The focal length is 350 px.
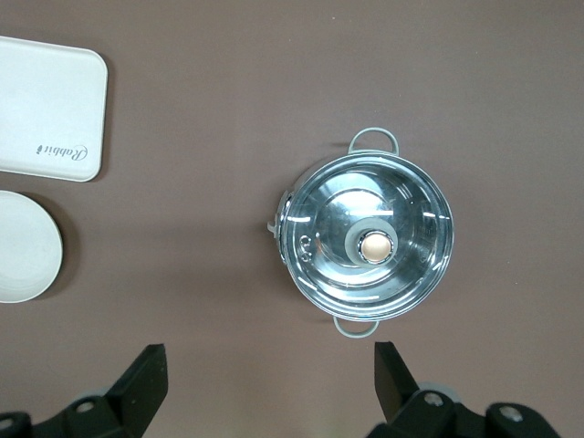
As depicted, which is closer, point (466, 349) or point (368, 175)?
point (368, 175)

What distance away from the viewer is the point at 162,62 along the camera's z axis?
58.9cm

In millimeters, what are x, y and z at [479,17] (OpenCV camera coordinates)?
(307, -336, 579)

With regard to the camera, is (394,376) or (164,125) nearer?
(394,376)

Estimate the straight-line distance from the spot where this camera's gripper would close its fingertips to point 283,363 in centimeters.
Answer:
53.1

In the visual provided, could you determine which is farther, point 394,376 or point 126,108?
point 126,108

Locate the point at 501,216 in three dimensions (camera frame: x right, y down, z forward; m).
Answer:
(0.366, -0.007, 0.620)

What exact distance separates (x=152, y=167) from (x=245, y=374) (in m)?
0.412

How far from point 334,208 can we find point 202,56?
1.108ft

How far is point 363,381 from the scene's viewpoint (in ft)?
2.159

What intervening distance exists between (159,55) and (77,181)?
0.259 metres

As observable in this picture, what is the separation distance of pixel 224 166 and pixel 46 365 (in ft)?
1.650

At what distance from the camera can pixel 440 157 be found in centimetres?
60.8

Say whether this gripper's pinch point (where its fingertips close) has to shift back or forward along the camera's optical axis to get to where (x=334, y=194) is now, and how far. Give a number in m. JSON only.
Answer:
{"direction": "forward", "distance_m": 0.416}

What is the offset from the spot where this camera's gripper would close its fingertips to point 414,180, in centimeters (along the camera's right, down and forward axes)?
(18.2, -11.7, 33.9)

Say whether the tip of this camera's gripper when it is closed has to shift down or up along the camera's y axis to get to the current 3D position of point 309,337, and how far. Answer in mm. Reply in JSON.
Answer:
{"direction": "down", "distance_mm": 155}

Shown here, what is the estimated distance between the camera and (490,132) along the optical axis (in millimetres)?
602

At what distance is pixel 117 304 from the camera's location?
0.641 metres

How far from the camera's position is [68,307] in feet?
2.106

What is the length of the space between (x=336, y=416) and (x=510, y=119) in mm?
621

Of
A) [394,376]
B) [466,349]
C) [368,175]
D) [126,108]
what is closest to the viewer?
[394,376]

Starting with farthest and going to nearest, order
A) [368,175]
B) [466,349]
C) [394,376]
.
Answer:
[466,349]
[368,175]
[394,376]

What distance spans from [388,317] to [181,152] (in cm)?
43.2

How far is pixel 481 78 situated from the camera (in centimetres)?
59.1

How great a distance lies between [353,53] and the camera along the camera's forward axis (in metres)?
0.587

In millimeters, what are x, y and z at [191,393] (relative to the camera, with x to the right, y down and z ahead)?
(-194, 326, 660)

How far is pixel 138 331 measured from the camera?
0.646m
